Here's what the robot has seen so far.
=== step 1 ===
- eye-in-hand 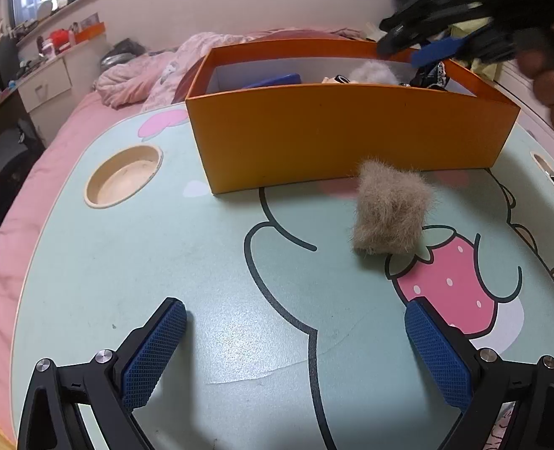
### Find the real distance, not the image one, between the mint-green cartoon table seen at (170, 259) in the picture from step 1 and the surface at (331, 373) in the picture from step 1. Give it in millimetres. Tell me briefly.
Roughly 108 mm in a straight line.

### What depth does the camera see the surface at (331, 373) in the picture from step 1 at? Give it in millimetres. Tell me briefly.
Close to 99 mm.

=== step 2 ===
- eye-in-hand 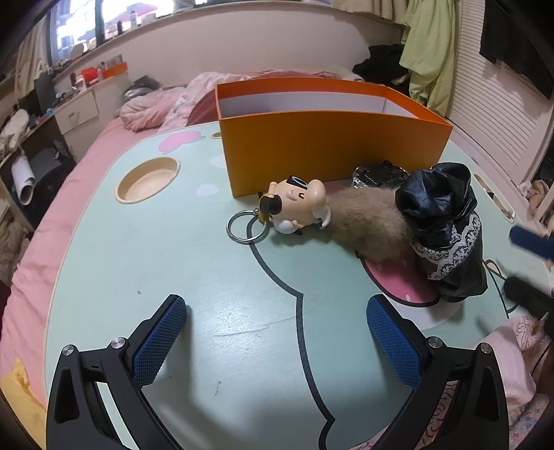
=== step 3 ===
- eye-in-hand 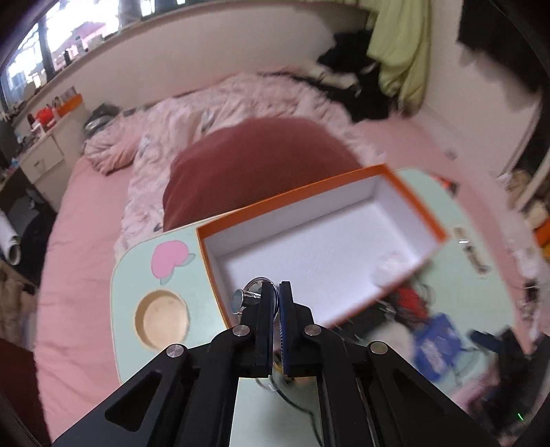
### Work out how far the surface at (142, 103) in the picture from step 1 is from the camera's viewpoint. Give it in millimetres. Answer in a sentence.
That's 700 mm.

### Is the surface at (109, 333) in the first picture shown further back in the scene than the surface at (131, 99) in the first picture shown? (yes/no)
No

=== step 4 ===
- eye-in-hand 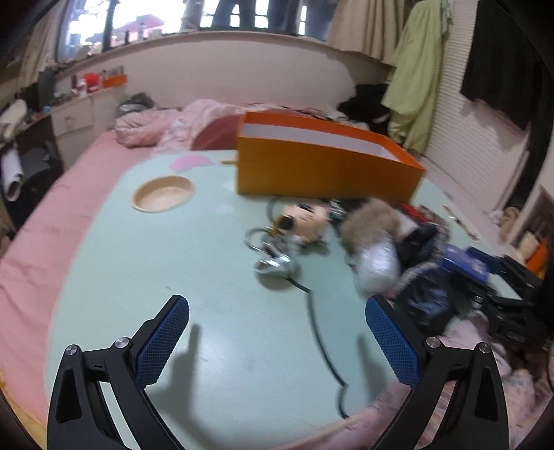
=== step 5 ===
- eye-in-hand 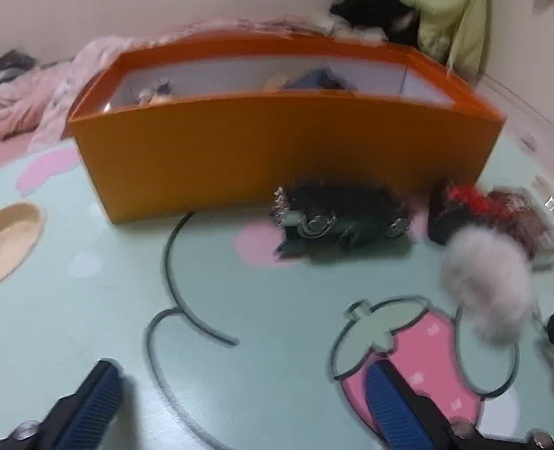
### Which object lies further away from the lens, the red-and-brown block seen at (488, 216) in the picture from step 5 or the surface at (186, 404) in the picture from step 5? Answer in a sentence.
That's the red-and-brown block seen at (488, 216) in the picture from step 5.

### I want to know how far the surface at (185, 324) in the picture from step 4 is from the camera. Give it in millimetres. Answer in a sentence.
Its depth is about 104 mm.

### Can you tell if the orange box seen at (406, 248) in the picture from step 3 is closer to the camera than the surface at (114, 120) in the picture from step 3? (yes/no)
Yes

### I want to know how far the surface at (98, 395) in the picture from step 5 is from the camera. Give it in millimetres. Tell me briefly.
79 mm.

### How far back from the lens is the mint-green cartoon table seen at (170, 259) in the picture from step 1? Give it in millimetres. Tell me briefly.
Roughly 143 mm.

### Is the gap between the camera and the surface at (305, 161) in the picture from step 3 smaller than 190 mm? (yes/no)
No

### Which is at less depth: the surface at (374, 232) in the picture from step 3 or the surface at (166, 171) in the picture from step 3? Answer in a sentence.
The surface at (374, 232) in the picture from step 3 is in front.

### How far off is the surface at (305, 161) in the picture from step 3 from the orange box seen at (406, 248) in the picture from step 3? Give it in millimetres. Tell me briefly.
Best guess: 202 mm.

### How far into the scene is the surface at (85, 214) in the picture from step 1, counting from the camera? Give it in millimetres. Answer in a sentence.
That's 173 mm.

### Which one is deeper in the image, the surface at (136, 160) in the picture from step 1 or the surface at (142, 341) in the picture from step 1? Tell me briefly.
The surface at (136, 160) in the picture from step 1.

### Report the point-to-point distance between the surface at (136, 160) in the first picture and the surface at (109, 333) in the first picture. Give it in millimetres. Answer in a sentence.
That's roughly 163 mm.

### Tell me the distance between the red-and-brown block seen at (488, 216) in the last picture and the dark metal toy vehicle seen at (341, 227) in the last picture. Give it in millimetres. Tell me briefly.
Somewhere around 86 mm.

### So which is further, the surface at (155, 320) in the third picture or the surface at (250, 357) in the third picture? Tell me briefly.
Farther: the surface at (155, 320) in the third picture

